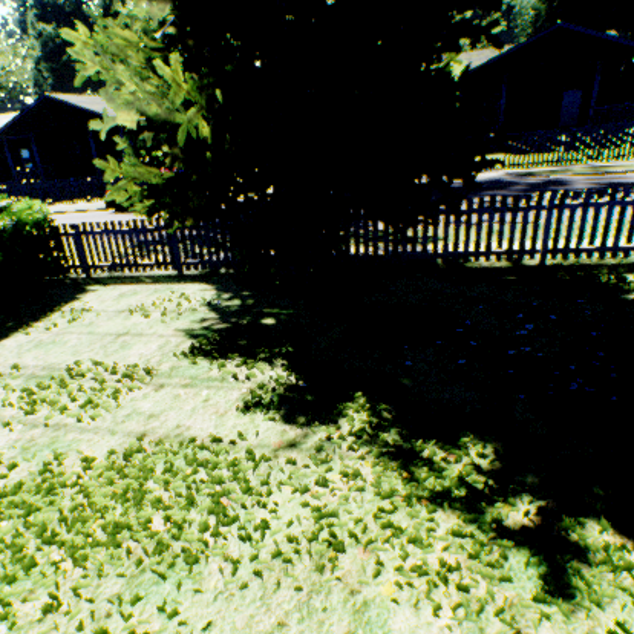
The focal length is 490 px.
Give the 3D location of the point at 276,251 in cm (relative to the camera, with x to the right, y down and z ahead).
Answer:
(-75, -108, 851)

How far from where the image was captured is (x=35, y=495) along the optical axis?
4.11 metres

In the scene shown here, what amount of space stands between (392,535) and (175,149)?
6071 millimetres

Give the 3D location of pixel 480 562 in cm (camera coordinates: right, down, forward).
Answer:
(110, 170, 339)

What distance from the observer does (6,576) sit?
3.22m

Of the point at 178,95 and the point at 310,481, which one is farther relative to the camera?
the point at 178,95

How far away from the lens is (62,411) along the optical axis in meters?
5.44

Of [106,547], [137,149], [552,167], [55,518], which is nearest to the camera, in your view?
[106,547]

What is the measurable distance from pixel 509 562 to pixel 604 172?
20.9 meters

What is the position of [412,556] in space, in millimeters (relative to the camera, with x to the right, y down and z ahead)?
(661, 1713, 3447)

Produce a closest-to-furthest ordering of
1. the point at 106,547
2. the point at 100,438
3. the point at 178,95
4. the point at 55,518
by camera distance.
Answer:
the point at 106,547
the point at 55,518
the point at 100,438
the point at 178,95

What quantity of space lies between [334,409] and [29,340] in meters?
5.72

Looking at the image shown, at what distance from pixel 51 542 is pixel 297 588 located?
6.65ft

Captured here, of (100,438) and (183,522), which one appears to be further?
(100,438)

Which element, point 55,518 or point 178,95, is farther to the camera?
point 178,95

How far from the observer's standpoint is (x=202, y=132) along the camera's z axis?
636cm

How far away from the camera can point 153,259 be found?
12.5 metres

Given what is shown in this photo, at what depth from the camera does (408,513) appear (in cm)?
380

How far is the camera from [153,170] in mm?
8490

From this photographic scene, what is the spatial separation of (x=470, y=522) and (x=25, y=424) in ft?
15.7

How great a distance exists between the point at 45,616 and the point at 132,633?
0.69 metres

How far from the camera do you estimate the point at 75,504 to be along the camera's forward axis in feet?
12.8

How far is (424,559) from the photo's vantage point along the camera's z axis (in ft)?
11.1
